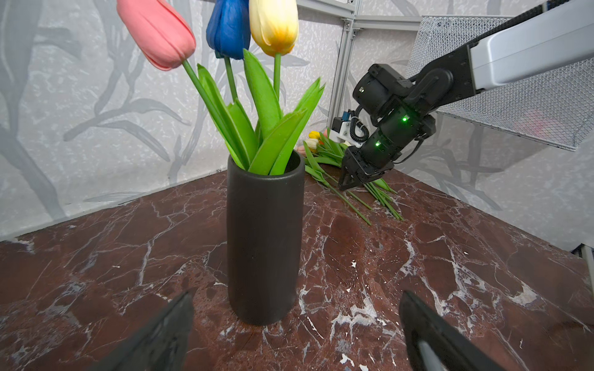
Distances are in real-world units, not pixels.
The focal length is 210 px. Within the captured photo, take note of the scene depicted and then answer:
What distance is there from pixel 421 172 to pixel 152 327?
30.29 inches

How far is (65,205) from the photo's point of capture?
16.06 inches

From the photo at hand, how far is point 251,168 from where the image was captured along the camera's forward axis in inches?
7.16

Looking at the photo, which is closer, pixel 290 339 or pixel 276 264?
pixel 276 264

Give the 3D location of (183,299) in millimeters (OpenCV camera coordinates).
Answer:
(-47, 45, 88)

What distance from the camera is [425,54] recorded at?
53.3 centimetres

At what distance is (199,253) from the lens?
1.180ft

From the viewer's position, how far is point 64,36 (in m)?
0.323

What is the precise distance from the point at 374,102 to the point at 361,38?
486mm

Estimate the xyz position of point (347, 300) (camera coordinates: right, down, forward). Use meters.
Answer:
(0.079, 0.166, 0.318)

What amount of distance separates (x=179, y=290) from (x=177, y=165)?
0.316 meters

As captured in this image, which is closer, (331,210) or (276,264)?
(276,264)

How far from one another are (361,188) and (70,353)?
0.576 metres

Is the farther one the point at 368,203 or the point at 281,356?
the point at 368,203

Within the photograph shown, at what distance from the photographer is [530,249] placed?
0.449 meters

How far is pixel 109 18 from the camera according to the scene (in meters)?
0.346

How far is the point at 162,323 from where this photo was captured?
74 mm

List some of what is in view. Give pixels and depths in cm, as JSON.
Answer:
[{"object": "black vase", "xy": [265, 237], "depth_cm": 20.0}]
